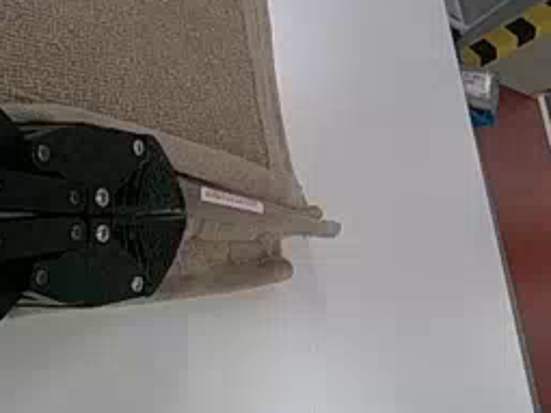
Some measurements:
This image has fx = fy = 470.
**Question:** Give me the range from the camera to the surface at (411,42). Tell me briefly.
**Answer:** Roughly 16.2 in.

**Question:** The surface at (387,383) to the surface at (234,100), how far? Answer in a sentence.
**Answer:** The distance is about 7.7 in.

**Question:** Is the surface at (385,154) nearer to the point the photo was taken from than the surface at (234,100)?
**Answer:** no

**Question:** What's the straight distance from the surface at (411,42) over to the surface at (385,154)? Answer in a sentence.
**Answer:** I'd say 5.1 in.

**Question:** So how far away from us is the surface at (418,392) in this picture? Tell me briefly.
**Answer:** Somewhere near 11.8 in.

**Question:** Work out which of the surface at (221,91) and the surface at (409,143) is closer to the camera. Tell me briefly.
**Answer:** Looks like the surface at (221,91).

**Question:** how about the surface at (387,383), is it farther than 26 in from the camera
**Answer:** no

